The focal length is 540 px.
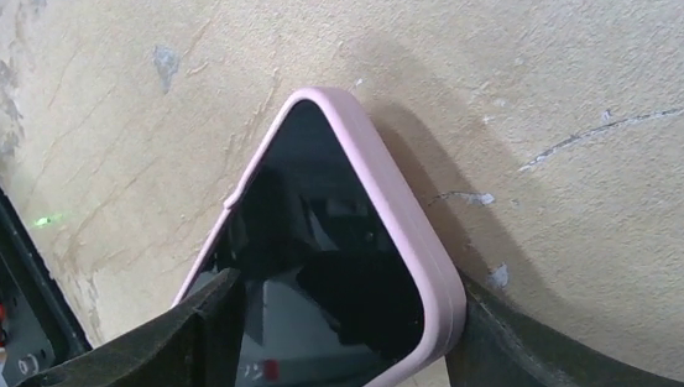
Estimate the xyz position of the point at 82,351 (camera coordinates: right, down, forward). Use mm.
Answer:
(-152, 93, 310)

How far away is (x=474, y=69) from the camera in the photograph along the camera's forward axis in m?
0.137

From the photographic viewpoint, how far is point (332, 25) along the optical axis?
162 mm

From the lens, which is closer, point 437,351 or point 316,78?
point 437,351

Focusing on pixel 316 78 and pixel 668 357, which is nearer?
pixel 668 357

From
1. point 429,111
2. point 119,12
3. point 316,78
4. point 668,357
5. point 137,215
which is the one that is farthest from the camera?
point 137,215

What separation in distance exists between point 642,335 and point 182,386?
10.2 cm

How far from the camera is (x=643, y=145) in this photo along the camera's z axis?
4.56 inches

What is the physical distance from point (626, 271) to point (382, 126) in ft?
0.244

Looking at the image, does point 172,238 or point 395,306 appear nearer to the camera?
point 395,306

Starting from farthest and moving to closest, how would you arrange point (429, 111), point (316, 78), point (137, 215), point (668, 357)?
point (137, 215), point (316, 78), point (429, 111), point (668, 357)

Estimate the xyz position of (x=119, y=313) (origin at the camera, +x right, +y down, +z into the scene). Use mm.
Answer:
(-117, 63, 280)

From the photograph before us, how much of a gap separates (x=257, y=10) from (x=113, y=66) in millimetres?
94

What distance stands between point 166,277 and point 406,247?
6.14 inches

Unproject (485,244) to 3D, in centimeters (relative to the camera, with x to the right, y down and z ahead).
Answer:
(3.9, 1.4, 14.3)

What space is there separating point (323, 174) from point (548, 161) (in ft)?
0.184

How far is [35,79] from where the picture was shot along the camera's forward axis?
0.949 ft

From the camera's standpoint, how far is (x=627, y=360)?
0.125 metres

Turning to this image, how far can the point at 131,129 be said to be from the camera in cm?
23.9

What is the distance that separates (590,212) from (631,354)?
35mm

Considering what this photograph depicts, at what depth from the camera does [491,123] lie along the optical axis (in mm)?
137

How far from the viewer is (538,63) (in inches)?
5.00

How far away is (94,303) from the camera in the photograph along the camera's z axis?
0.970 feet
